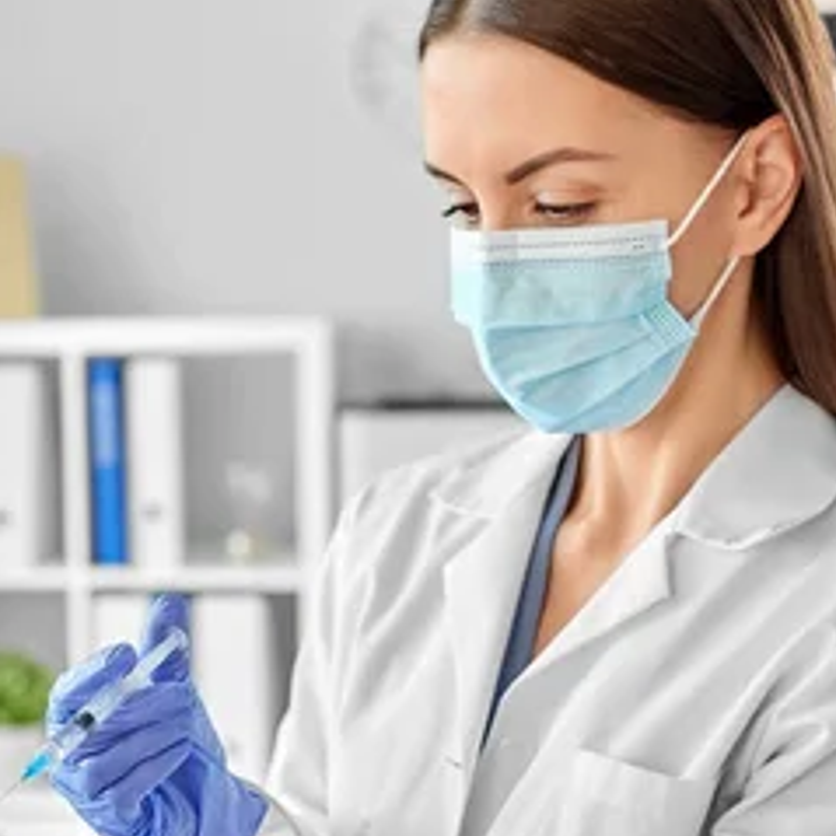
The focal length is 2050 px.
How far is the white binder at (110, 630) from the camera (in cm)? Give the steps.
Edges: (76, 660), (154, 599)
Physical size ≈ 15.1 cm
Apparent size = √((154 − 76)² + (660 − 599)²) = 99 px
Depth = focal length × physical size ÷ apparent size = 2050 × 15.1 ÷ 99 = 312.7 cm
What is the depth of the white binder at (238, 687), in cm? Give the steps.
Edges: (240, 593), (249, 781)
Physical size ≈ 27.9 cm
Apparent size = √((249 − 240)² + (781 − 593)²) = 188 px
Depth = focal length × physical size ÷ apparent size = 2050 × 27.9 ÷ 188 = 304.2 cm
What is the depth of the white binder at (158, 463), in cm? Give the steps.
Edges: (154, 356), (158, 570)
Physical size ≈ 31.9 cm
Apparent size = √((158 − 154)² + (570 − 356)²) = 214 px
Depth = focal length × physical size ÷ apparent size = 2050 × 31.9 ÷ 214 = 305.6 cm
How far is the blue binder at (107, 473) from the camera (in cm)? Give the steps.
Edges: (104, 356), (111, 566)
Physical size ≈ 31.6 cm
Apparent size = √((111 − 104)² + (566 − 356)²) = 210 px
Depth = focal length × physical size ÷ apparent size = 2050 × 31.6 ÷ 210 = 308.5 cm
